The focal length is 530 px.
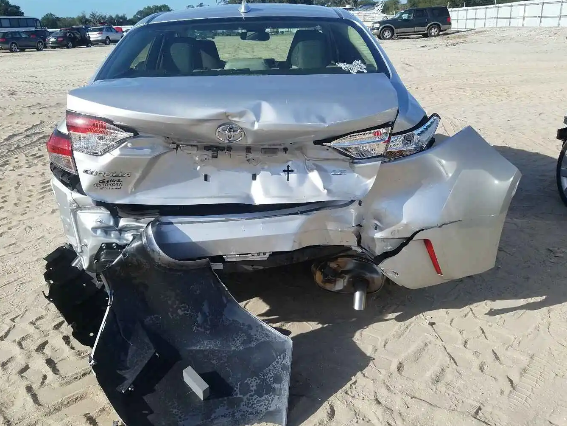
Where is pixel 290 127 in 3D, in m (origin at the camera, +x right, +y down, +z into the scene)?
(0.03, -0.38, 2.37)

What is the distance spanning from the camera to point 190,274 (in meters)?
2.71

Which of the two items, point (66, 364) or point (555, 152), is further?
point (555, 152)

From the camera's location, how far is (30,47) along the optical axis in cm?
3460

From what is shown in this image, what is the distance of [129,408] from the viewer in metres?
2.34

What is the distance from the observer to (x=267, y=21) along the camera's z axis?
3.70 meters

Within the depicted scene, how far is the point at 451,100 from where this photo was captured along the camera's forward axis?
1070 cm

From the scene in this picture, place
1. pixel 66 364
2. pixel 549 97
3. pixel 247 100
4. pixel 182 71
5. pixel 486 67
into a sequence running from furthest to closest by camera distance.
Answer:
pixel 486 67
pixel 549 97
pixel 182 71
pixel 66 364
pixel 247 100

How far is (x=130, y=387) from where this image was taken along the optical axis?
240 centimetres

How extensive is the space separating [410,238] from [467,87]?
34.2ft

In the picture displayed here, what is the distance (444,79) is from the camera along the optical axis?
44.2 ft

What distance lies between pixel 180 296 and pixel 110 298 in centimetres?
36

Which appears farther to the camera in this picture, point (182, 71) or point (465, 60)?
point (465, 60)

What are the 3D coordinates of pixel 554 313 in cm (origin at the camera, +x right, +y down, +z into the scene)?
(168, 62, 336)

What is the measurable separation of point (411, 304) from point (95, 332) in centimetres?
196

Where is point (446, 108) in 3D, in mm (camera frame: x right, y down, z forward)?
(2999, -1930, 9982)

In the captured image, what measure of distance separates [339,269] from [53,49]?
38.4 m

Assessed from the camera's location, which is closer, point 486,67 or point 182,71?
point 182,71

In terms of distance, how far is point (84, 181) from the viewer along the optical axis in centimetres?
252

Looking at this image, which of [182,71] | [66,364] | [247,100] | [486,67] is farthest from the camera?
[486,67]

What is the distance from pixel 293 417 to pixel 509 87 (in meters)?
11.1

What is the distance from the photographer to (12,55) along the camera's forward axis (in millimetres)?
30140

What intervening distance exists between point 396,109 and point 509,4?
39.1 meters
